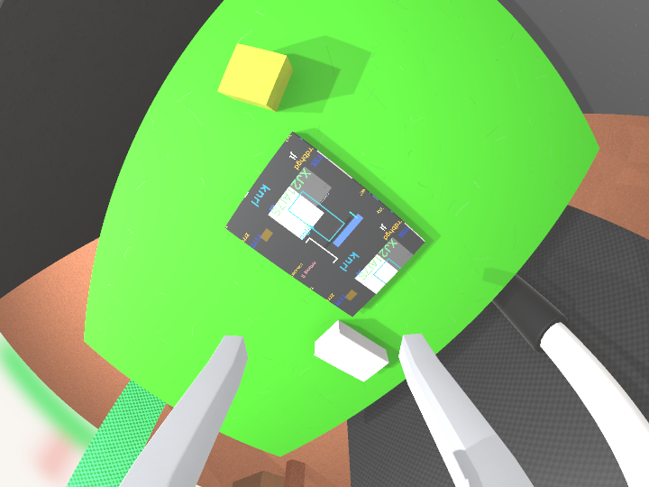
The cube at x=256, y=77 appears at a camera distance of 0.208 m.
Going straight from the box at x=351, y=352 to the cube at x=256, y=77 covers 0.340 m.
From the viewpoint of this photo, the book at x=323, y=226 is 0.295 m away.
